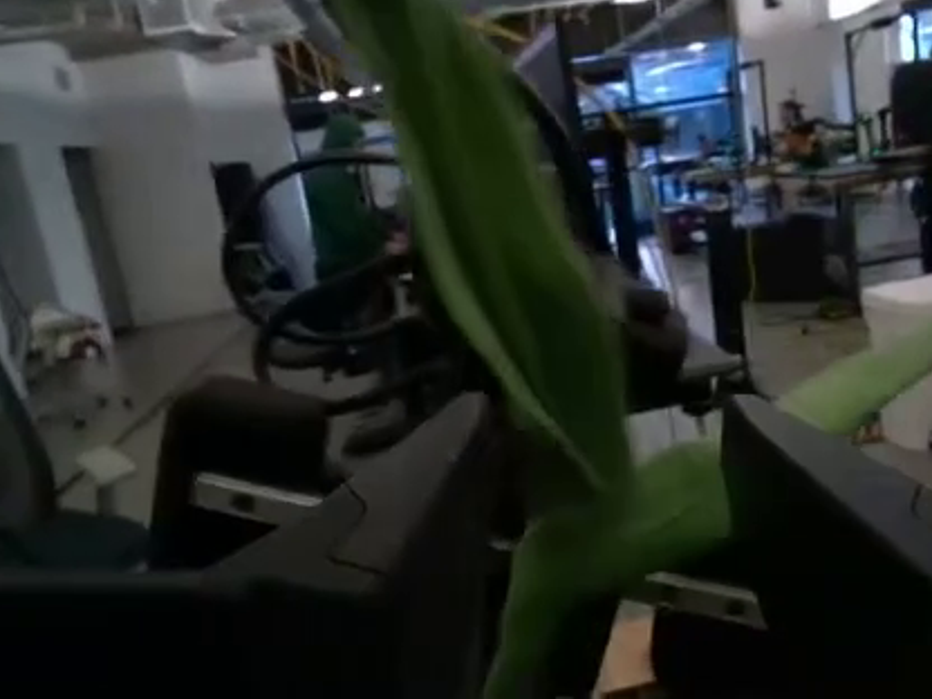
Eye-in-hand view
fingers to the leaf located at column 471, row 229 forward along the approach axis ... 0.6in
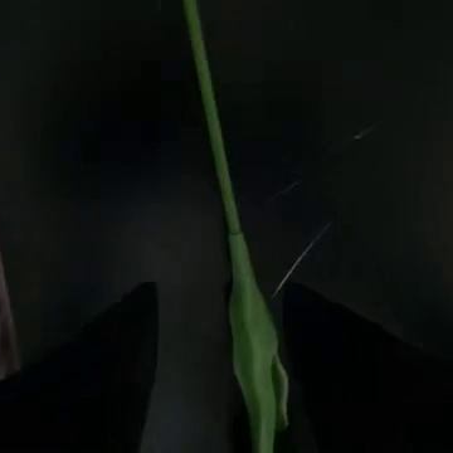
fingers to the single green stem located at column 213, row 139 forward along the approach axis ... 2.1in
